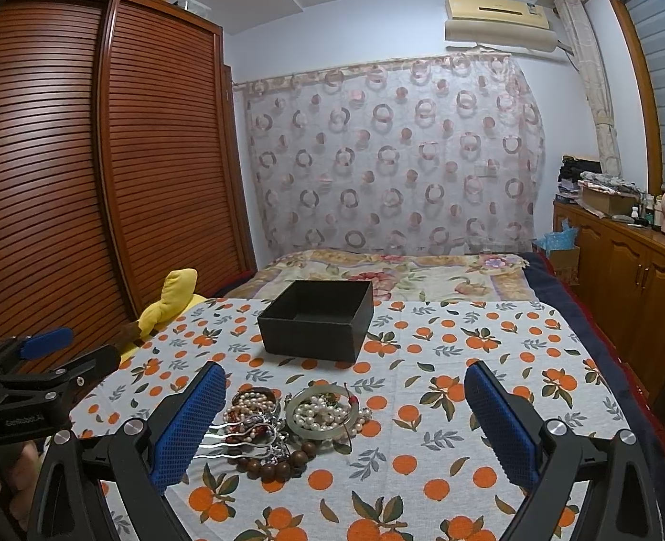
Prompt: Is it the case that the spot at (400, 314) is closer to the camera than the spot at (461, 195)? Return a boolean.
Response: True

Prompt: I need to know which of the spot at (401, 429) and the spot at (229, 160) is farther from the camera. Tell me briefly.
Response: Farther: the spot at (229, 160)

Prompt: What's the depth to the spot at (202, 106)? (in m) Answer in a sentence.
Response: That's 1.13m.

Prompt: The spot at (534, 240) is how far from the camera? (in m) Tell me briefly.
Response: About 1.74m.

